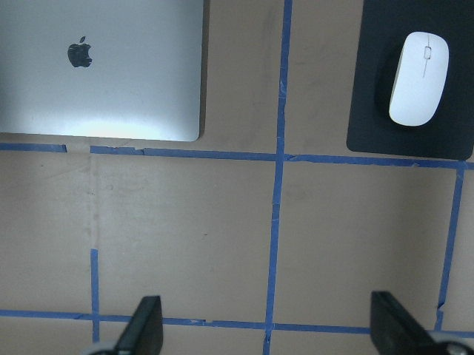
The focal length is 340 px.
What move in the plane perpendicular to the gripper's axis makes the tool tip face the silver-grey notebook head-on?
0.196 meters to the left, 0.164 meters up
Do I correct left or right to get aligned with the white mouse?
right
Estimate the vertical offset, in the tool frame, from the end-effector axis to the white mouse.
0.148 meters up
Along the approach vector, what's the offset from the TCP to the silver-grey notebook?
0.291 meters
